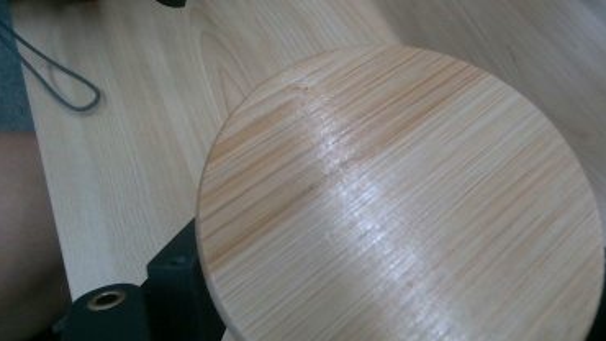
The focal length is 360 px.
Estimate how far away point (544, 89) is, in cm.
29.4
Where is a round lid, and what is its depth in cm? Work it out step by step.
Pixel: (402, 241)
Edge pixels: (197, 218), (598, 218)
Apparent size = 598 - 197 = 401 px
True size ≈ 7.8 cm
Distance from the camera = focal length * true size / apparent size = 360 * 7.8 / 401 = 7.0 cm
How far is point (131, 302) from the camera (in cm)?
7.0
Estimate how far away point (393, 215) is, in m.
0.07
